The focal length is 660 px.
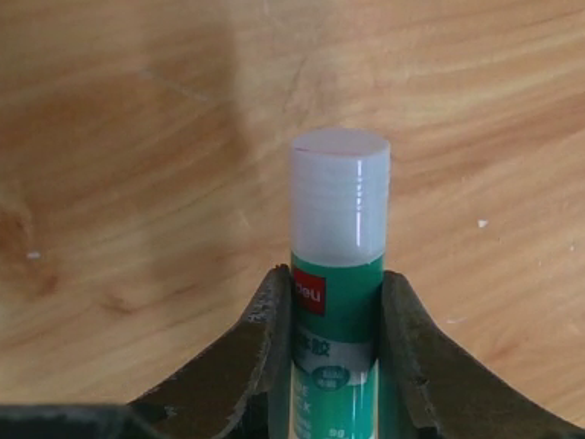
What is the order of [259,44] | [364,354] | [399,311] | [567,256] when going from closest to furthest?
[399,311]
[364,354]
[259,44]
[567,256]

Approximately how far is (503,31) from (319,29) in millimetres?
56

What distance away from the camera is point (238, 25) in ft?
0.511

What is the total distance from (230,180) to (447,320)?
10.2cm

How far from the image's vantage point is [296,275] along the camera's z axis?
0.439 ft

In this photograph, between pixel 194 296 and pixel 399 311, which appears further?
pixel 194 296

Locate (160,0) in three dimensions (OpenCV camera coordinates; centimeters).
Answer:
(-2.9, -4.8, 14.7)

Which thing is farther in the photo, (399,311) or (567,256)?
(567,256)

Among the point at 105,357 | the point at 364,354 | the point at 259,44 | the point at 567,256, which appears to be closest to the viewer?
the point at 364,354

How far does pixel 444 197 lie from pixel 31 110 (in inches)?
4.70

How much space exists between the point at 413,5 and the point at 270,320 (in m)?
0.099

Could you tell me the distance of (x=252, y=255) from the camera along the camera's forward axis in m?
0.189

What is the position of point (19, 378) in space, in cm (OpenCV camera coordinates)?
(-7.3, 4.3, 18.3)

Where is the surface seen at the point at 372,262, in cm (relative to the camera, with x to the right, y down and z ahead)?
(1.6, 0.9, 13.1)

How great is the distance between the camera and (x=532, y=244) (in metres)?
0.229

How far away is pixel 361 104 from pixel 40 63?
0.261ft

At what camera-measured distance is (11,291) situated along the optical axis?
0.169m

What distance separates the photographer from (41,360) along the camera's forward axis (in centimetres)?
18.2

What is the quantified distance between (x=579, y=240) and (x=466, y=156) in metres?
0.070

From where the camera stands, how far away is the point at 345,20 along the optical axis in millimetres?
164

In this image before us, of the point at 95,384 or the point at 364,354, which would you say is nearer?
the point at 364,354

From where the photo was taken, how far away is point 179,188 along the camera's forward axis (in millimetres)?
171

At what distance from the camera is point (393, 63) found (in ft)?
0.574
